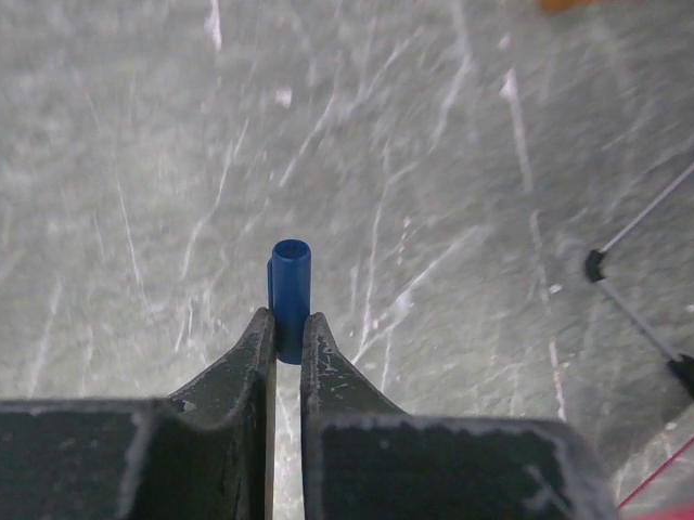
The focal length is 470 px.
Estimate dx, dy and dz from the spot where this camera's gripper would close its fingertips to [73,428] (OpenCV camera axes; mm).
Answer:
(-3, -6, -117)

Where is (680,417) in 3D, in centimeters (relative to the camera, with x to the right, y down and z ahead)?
(26.4, 12.5, 38.5)

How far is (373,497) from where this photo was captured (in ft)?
0.100

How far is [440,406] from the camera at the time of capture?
1.207ft

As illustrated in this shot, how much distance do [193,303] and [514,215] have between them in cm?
26.0

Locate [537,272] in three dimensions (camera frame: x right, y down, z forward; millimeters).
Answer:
(149, 10, 378)

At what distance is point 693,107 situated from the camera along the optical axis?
394mm

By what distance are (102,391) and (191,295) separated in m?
0.100

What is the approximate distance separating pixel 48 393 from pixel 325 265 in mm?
234

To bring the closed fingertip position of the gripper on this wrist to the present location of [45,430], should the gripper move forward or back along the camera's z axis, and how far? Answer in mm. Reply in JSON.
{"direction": "back", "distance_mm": 117}

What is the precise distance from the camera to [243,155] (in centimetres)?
35.9

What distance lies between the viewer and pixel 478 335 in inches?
14.67

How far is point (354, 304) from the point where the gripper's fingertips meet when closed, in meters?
0.217

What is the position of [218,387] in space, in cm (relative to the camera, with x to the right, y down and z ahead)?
(-2.3, 2.3, 8.3)

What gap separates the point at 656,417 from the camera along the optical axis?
15.11 inches

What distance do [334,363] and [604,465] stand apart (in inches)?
14.79

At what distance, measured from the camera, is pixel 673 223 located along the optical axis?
15.34 inches

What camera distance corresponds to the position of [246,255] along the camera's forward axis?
1.172ft

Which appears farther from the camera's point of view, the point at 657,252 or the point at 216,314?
the point at 657,252

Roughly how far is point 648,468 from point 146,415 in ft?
1.501

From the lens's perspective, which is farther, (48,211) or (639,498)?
(639,498)

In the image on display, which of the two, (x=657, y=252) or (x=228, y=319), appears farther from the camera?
(x=657, y=252)

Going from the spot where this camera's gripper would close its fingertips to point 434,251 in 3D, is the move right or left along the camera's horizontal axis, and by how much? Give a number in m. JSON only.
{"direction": "right", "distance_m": 0.084}

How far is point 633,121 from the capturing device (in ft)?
1.276

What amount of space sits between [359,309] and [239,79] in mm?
202
